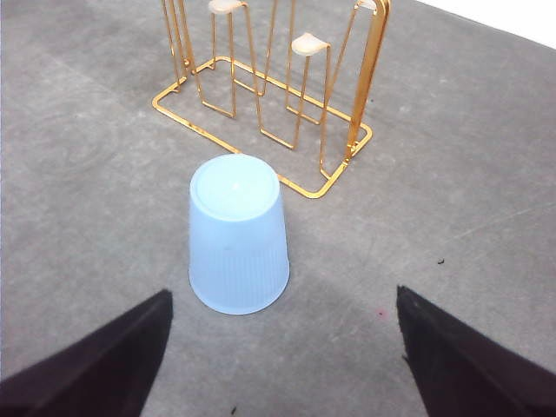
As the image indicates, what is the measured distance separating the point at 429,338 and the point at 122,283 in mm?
276

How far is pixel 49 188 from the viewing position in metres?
0.37

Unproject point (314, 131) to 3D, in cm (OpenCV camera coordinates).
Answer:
(3.2, -8.6, 44.4)

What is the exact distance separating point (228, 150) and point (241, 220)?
0.642ft

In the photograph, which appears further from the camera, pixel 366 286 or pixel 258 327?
pixel 366 286

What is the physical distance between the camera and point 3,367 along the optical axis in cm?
27.4

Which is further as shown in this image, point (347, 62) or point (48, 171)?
point (347, 62)

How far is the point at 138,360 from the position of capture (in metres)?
0.10

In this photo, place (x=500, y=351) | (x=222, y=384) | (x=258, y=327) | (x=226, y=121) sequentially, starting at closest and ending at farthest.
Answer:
1. (x=500, y=351)
2. (x=222, y=384)
3. (x=258, y=327)
4. (x=226, y=121)

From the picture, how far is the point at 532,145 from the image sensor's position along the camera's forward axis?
0.45 metres

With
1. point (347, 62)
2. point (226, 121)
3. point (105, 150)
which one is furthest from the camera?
point (347, 62)

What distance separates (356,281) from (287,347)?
3.19 inches

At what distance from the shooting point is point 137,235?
1.138ft

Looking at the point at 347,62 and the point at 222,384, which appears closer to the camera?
the point at 222,384

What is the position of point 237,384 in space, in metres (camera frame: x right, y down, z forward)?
(-0.034, 0.125, 0.279)

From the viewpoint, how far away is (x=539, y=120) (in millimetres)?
483

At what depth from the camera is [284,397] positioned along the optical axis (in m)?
0.28

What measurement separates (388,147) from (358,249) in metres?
0.14

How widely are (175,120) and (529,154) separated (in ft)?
1.31

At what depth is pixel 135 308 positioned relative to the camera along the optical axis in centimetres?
10.9

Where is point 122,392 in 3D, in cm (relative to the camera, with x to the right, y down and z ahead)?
(-3.8, 4.3, 9.1)

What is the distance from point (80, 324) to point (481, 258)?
0.34 metres

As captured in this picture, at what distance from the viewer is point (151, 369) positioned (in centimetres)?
10.6
